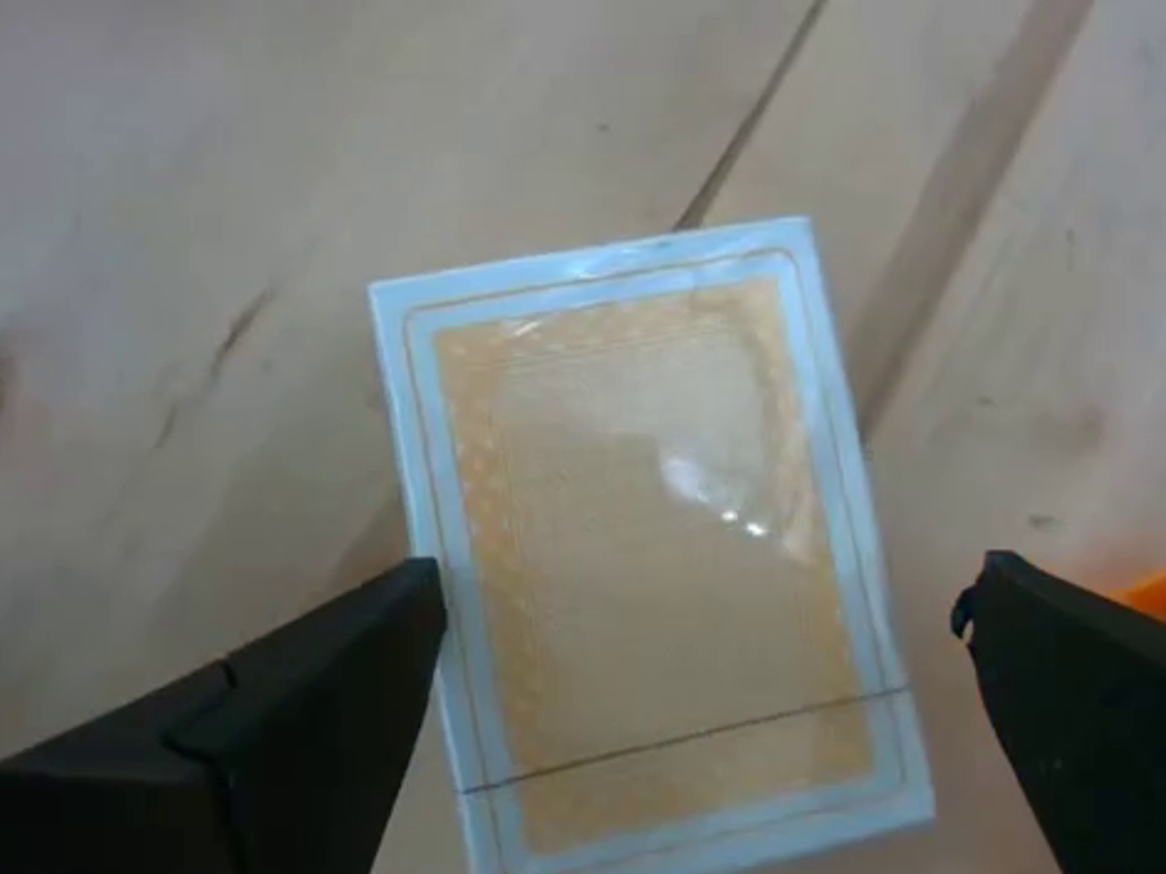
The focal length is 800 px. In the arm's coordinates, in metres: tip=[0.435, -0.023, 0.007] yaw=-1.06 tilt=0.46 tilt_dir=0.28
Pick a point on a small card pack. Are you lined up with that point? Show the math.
Small card pack: at (652, 531)
Spot straight below the gripper: (696, 586)
Gap right in the image: about -0.006 m
Gap up in the image: about 0.008 m
Image right, in the arm's axes = (cos(yaw), sin(yaw)) = (cos(-1.06), sin(-1.06)) = (0.489, -0.872)
Image up, in the arm's axes = (-sin(yaw), cos(yaw)) = (0.872, 0.489)
Move = gap right * image right + gap up * image up = -0.006 * (0.489, -0.872) + 0.008 * (0.872, 0.489) = (0.004, 0.009) m
Target = tip + move = (0.435, -0.023) + (0.004, 0.009) = (0.439, -0.014) m
Length of the move = sqrt(0.004^2 + 0.009^2) = 0.010 m
Lined up (within 0.02 m)? 0.010 < 0.02, so yes
